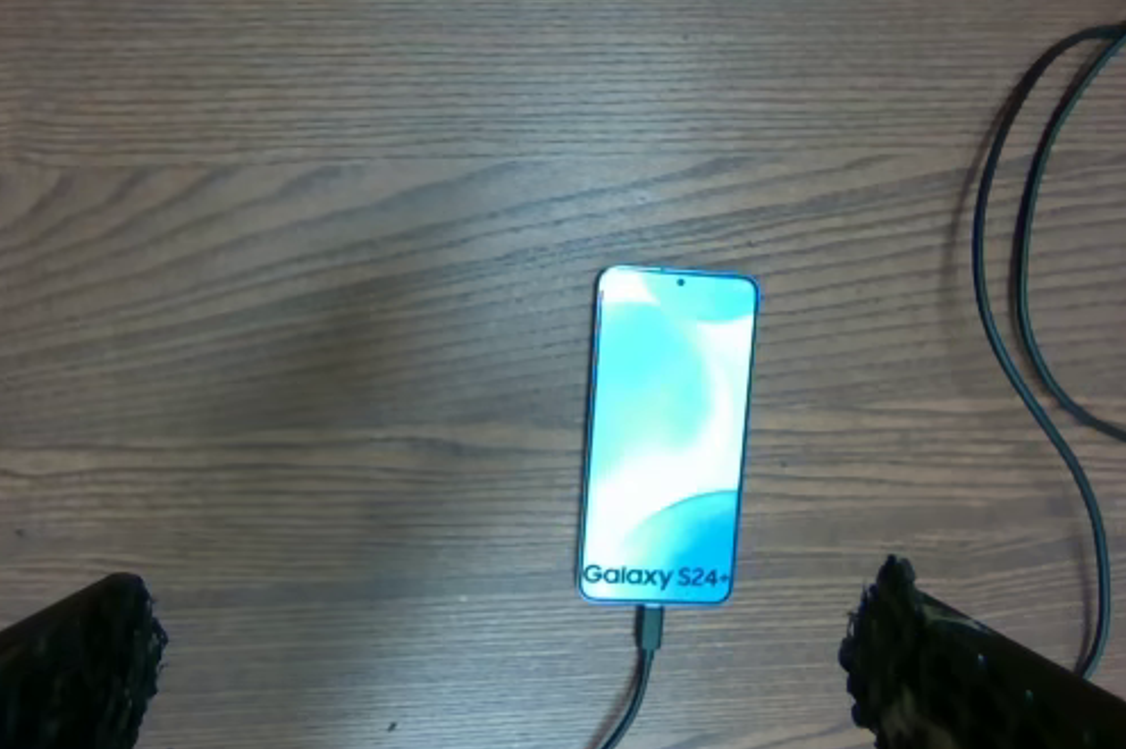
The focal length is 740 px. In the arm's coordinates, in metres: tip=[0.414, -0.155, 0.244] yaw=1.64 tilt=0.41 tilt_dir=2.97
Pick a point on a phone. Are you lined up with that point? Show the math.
Phone: at (675, 337)
Where the gripper would land: (461, 396)
Gap right in the image: about 0.097 m
Gap up in the image: about 0.029 m
Image right, in the arm's axes = (cos(yaw), sin(yaw)) = (cos(1.64), sin(1.64)) = (-0.069, 0.998)
Image up, in the arm's axes = (-sin(yaw), cos(yaw)) = (-0.998, -0.069)
Move = gap right * image right + gap up * image up = 0.097 * (-0.069, 0.998) + 0.029 * (-0.998, -0.069) = (-0.036, 0.095) m
Target = tip + move = (0.414, -0.155) + (-0.036, 0.095) = (0.378, -0.060) m
Length of the move = sqrt((-0.036)^2 + 0.095^2) = 0.102 m
Lined up (within 0.02 m)? 0.102 >= 0.02, so no
